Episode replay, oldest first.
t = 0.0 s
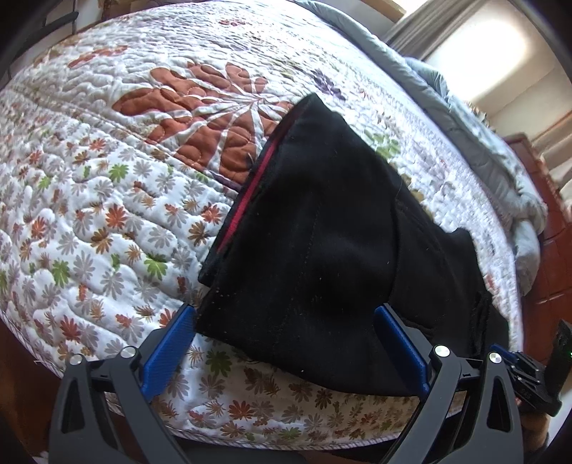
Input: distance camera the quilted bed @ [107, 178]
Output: Around 9.6cm
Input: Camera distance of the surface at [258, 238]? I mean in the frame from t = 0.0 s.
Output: Around 9.6cm
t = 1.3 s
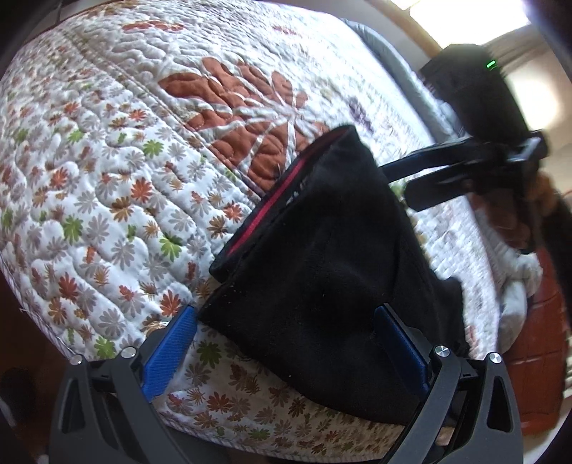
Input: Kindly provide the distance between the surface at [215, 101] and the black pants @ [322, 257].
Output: Around 14.6cm
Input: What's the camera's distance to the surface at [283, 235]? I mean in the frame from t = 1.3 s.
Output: Around 10.2cm
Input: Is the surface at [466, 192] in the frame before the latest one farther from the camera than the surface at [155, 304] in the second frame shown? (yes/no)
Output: Yes
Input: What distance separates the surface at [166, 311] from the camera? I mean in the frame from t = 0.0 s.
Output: Around 9.5cm
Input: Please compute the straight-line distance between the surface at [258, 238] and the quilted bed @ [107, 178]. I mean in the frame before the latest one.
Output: Around 10.3cm
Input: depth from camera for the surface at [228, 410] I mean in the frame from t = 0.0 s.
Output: Around 8.8cm
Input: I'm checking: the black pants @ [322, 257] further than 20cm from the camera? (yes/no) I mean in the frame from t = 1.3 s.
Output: No
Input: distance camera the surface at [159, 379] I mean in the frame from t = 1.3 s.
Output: Around 6.0cm
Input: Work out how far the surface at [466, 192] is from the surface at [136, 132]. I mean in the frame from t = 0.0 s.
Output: Around 71.1cm
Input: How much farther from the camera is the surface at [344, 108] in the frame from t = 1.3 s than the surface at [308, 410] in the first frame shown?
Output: 16.3cm
